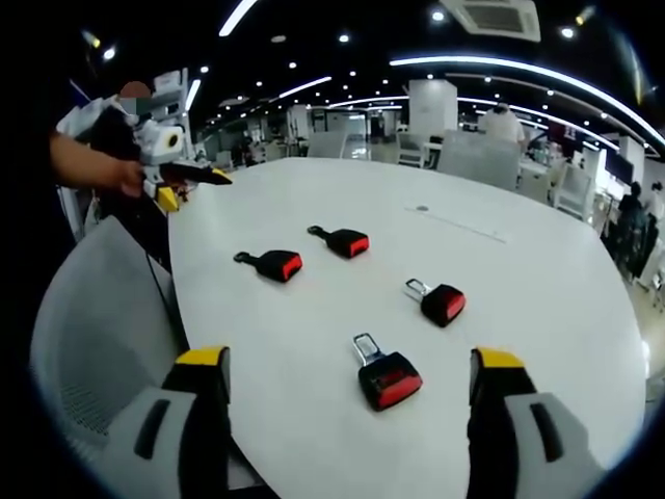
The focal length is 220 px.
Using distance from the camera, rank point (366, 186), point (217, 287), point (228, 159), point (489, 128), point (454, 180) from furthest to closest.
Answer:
point (228, 159), point (489, 128), point (454, 180), point (366, 186), point (217, 287)

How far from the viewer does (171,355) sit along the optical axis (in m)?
0.220

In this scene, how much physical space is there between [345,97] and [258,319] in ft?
23.655

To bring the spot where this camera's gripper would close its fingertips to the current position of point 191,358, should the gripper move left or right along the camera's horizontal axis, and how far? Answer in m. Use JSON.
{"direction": "left", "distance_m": 0.074}

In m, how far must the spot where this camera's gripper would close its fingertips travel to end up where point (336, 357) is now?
0.111

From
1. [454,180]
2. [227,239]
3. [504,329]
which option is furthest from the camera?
[454,180]

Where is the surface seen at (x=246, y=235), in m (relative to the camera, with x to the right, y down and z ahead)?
(-0.224, -0.049, 0.500)

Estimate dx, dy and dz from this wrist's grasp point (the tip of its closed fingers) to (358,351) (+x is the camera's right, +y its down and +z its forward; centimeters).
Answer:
(1.8, 4.5, 10.0)

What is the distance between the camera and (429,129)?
13.684ft

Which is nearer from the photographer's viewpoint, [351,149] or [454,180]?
[454,180]

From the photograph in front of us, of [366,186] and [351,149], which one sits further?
[351,149]

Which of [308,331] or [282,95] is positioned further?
[282,95]

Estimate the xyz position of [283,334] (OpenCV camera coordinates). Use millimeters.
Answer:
(-69, 97, 254)

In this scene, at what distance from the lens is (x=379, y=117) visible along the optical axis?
17.699 feet

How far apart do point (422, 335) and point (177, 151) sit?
0.486 meters

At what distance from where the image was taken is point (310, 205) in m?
0.642

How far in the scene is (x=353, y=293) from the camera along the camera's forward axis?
0.310 meters

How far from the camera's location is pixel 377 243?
42.4 cm

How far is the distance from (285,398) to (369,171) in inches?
41.77

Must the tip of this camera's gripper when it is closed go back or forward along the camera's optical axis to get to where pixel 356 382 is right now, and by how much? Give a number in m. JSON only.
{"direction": "forward", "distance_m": 0.071}

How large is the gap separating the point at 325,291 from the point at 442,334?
17.3 centimetres

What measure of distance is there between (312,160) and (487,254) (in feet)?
4.689

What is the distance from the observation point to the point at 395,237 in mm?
441

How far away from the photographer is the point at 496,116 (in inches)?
63.56

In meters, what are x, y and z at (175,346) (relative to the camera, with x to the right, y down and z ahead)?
(-0.248, 0.138, 0.242)

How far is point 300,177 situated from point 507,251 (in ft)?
3.010

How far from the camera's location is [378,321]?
0.264 metres
